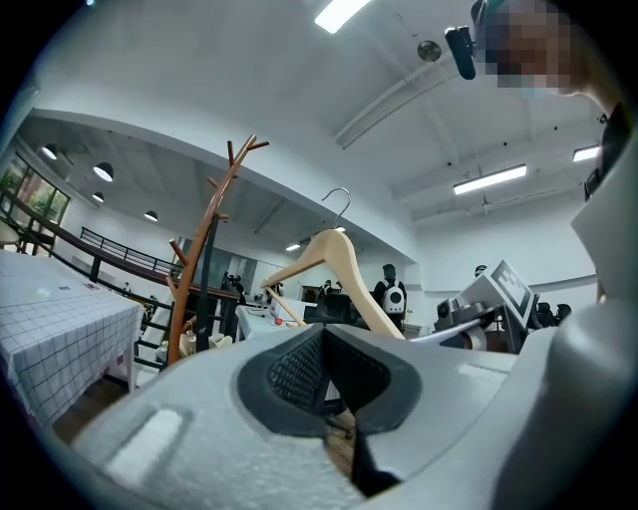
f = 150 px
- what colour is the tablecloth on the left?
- white with dark grid lines
- How far into the scene is the point at (369, 216), counting from the camera? No need to be exact.
- 2.3 meters.
- Could you estimate how far the point at (286, 217) is from the camera? No need to be exact.
- 4.5 meters.
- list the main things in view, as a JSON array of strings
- ["clothes hanger", "coat rack", "table with checked cloth", "gripper", "person", "ceiling lights", "railing", "windows"]
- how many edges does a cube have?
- 12 edges
- I'm trying to tell which is farther from the camera, the point at (282, 212) or the coat rack at (195, 246).
- The point at (282, 212).
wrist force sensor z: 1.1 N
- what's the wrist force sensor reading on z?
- The wrist force sensor reads 1.1 N on z.
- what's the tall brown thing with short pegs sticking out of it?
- It's a wooden coat rack.
- What is the distance between the camera and the point at (390, 147)? No need to be exact.
- 2.0 meters.
